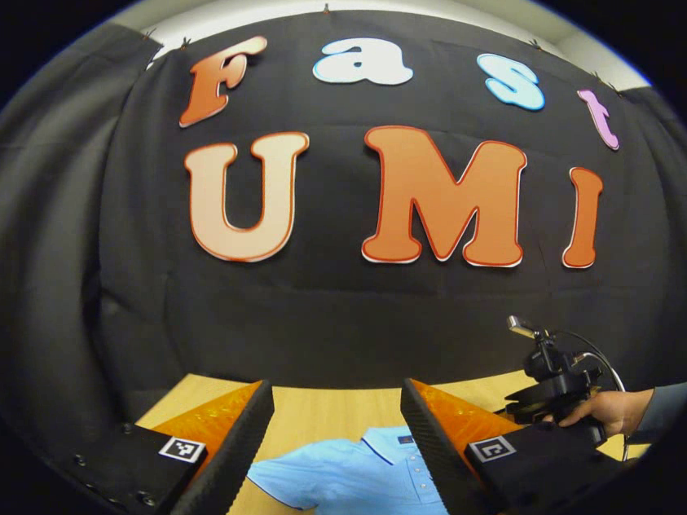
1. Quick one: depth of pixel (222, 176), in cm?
Roughly 53.6 centimeters from the viewpoint.
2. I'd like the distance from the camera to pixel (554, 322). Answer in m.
The depth is 0.526 meters.
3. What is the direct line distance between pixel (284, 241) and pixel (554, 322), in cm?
Roughly 75.6 centimeters.
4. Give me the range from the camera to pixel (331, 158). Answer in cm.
About 51.4 centimeters.
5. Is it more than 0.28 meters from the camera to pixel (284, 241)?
yes
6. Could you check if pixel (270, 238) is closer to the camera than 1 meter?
yes
